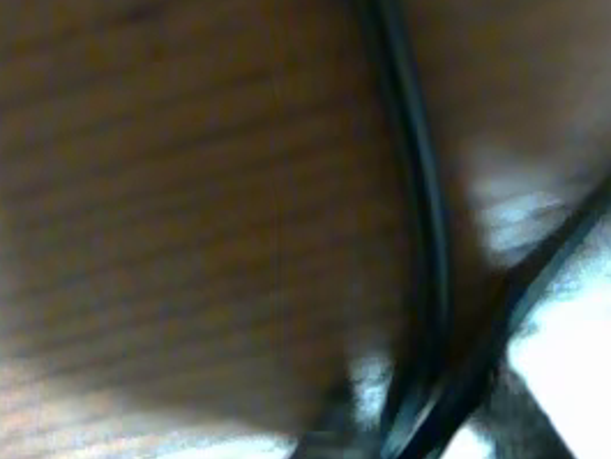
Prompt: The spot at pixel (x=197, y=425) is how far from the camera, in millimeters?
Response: 103 millimeters

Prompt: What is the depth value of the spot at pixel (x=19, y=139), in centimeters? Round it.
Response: 9 centimeters

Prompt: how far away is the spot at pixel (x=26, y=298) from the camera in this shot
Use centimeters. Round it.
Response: 10 centimeters

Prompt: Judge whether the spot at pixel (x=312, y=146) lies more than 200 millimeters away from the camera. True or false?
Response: False

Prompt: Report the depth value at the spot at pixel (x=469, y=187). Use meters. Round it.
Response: 0.09 meters

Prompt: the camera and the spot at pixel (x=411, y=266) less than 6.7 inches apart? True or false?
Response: True

